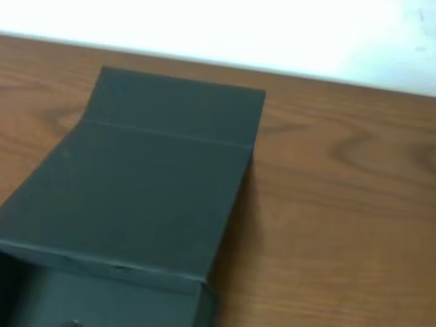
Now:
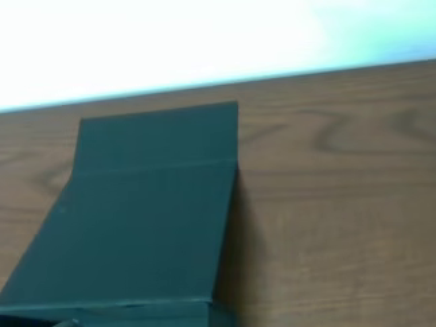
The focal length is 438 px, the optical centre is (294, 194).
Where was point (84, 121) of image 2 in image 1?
[105, 69]
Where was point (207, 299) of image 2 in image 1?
[202, 280]
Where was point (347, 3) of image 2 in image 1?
[400, 26]
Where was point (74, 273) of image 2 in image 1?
[69, 221]
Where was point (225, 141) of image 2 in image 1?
[245, 127]
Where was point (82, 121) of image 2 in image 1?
[104, 69]
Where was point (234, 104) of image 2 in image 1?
[262, 93]
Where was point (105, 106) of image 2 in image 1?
[131, 60]
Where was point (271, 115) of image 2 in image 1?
[296, 113]
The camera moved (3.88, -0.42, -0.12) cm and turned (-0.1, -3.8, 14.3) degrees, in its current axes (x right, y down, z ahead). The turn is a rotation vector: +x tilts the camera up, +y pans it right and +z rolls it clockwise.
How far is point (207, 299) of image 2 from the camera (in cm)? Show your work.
In image 1: (202, 280)
Lens distortion: small
Corrected for the turn = (202, 280) rotated by (0.1, 3.8, -14.3) degrees = (255, 295)
Parallax in x = 255 - 207 = 48 px
Pixels from centre = 255 - 294 = -39 px
Depth = (focal length × move right - pixels from centre × move ahead) / parallax = (438 × 3.88 - (-39) × (-0.12)) / 48 = (1699.44 - 4.68) / 48 = 1694.76 / 48 = 35.3 cm
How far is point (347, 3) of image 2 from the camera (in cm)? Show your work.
In image 1: (400, 26)
Lens distortion: small
Corrected for the turn = (400, 26) rotated by (0.1, 3.8, -14.3) degrees = (385, -2)
Parallax in x = 385 - 347 = 38 px
Pixels from centre = 385 - 294 = 91 px
Depth = (focal length × move right - pixels from centre × move ahead) / parallax = (438 × 3.88 - 91 × (-0.12)) / 38 = (1699.44 - (-10.92)) / 38 = 1710.36 / 38 = 45.0 cm
